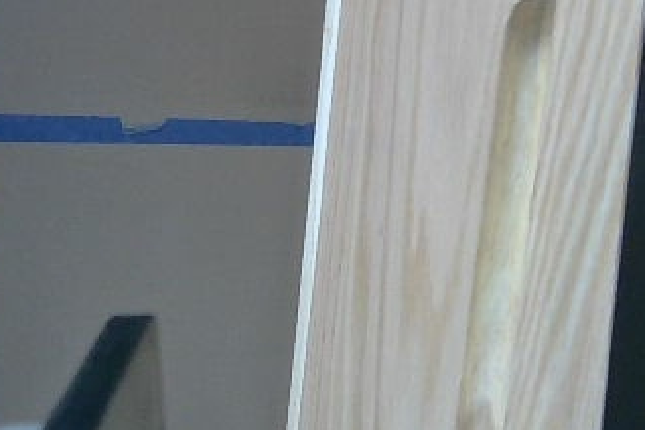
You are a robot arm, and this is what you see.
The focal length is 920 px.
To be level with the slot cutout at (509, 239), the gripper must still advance 74mm.
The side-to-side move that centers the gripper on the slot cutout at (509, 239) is 23mm to the right.
